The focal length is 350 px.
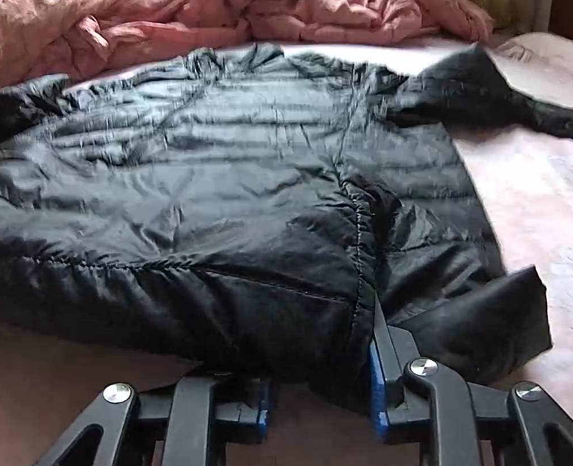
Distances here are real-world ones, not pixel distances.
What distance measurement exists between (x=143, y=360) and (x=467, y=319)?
13.8 centimetres

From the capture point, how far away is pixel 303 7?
2.368 feet

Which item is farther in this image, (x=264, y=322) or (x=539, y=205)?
(x=539, y=205)

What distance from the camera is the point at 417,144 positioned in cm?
25.0

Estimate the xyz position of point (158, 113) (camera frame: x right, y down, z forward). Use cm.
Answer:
(-13.2, -11.8, 32.2)

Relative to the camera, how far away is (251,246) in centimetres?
10.4

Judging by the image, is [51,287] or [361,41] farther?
[361,41]

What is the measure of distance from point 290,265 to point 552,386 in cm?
13.3

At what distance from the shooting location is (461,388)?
6.7 centimetres

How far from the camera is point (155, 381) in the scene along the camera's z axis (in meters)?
0.137

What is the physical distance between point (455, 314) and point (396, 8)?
852 millimetres

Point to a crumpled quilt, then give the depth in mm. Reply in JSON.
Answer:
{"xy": [231, 8], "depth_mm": 740}

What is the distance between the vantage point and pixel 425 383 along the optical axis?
0.234 feet

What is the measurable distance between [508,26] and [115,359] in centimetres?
149.7

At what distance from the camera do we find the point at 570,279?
6.17 inches

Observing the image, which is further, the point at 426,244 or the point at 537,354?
the point at 426,244

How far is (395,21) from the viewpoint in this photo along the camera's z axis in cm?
69.5

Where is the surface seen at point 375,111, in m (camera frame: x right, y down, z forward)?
(0.083, -0.115, 0.311)
